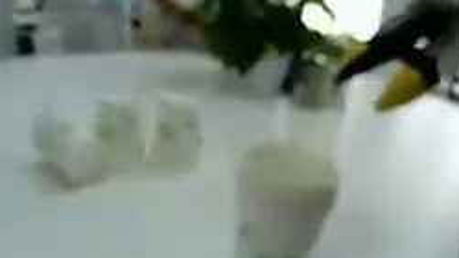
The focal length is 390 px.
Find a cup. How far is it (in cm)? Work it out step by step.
Position in the image: (288, 185)
Edge pixels: (239, 218), (325, 220)
Size in the image = √((325 - 239)² + (220 - 218)²) = 86 px
Actual size ≈ 5.9 cm
Distance = focal length × actual size / size in the image = 390 × 5.9 / 86 = 26.8 cm
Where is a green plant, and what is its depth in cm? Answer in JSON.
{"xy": [251, 23], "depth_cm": 83.0}
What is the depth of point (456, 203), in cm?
51.7
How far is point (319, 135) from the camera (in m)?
0.716
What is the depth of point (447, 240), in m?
0.409
